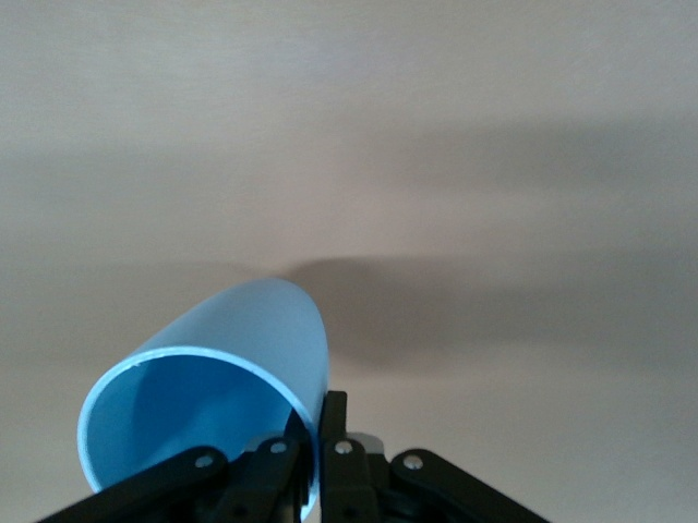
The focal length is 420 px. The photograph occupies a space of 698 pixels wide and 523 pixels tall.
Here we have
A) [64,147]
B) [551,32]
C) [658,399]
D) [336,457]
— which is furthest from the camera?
[658,399]

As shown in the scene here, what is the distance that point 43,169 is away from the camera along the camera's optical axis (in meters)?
0.241

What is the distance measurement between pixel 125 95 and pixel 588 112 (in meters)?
0.239

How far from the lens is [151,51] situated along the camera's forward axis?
214 mm

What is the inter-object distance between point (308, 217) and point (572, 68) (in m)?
0.153

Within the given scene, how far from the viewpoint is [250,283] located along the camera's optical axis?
21.3cm

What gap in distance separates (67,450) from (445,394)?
0.288 meters

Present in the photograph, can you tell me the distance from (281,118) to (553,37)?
5.43 inches

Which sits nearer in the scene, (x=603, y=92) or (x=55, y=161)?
(x=603, y=92)

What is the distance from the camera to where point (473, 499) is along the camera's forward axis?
0.312ft

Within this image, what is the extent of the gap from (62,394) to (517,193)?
1.092 ft

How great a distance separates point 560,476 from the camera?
29.1 cm

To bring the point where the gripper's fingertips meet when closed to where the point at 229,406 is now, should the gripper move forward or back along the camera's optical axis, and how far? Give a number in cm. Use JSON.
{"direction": "forward", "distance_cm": 3.6}

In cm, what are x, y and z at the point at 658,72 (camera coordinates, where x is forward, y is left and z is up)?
(20.0, -14.7, 9.1)

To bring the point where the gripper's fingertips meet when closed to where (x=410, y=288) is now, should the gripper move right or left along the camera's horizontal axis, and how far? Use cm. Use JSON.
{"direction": "right", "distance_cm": 4.5}

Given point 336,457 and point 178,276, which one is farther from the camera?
point 178,276

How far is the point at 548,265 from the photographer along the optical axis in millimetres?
238

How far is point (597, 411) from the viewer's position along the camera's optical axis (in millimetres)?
270

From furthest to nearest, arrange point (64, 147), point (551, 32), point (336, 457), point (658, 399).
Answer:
point (658, 399), point (64, 147), point (551, 32), point (336, 457)

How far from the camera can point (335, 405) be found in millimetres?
146

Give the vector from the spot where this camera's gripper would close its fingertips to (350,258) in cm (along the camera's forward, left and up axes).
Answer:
(8.2, -1.0, 6.2)

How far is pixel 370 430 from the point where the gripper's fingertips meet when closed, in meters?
0.139

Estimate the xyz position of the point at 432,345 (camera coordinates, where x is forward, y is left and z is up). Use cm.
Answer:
(26.2, -5.0, -5.1)

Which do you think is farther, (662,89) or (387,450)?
(387,450)

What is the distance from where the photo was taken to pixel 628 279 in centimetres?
23.7

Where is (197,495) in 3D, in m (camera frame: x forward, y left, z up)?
(0.103, 0.038, -0.057)

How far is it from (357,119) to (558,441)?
9.67 inches
